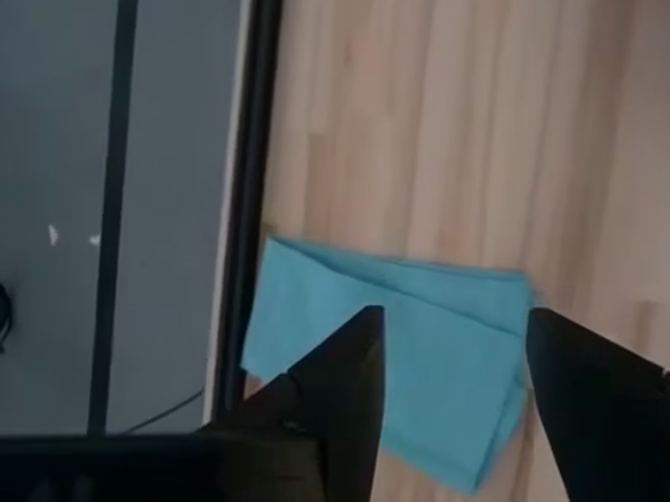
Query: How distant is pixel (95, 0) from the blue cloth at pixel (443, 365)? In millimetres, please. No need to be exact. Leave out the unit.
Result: 1774
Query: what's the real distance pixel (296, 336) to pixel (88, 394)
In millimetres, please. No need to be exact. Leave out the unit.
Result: 1613
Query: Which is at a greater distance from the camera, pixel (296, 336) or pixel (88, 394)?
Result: pixel (88, 394)
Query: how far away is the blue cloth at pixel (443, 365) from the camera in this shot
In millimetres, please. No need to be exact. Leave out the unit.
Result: 387
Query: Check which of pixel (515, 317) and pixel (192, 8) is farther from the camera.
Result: pixel (192, 8)
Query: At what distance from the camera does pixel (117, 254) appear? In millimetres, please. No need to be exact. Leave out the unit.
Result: 1717
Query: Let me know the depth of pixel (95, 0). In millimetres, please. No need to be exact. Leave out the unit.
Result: 1703
